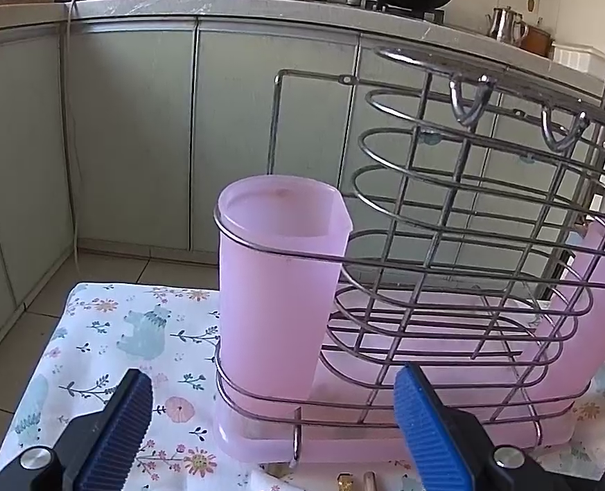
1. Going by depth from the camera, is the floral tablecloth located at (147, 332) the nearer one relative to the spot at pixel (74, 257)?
Yes.
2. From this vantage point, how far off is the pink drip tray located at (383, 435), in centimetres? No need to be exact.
24 centimetres.
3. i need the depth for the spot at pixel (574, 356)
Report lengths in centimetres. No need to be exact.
23 centimetres.
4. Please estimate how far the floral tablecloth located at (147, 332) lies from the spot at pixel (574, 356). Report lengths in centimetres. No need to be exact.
31 centimetres.
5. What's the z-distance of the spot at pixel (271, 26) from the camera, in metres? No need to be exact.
0.91 metres.
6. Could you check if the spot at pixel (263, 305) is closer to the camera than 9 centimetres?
No.
